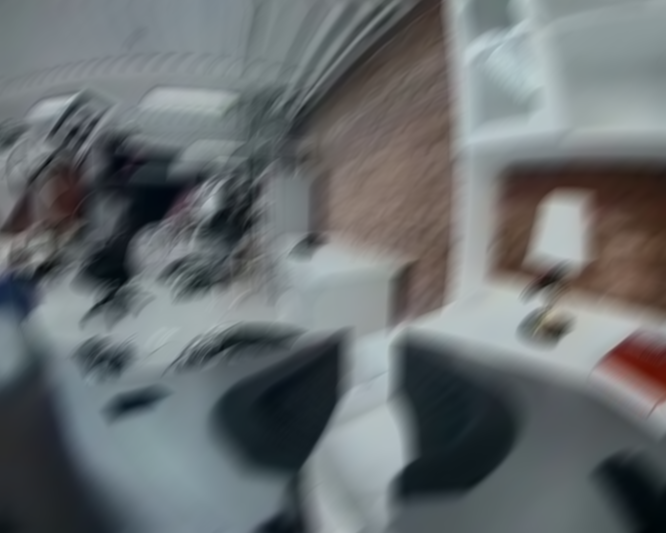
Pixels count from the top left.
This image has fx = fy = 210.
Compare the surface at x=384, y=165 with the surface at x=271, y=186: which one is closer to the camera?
surface at x=384, y=165

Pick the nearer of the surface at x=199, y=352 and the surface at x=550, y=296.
surface at x=550, y=296

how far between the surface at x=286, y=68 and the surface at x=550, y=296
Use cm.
352

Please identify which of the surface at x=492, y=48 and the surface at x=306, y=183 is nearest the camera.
surface at x=492, y=48

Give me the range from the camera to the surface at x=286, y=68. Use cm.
217

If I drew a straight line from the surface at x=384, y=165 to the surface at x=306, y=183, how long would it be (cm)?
138

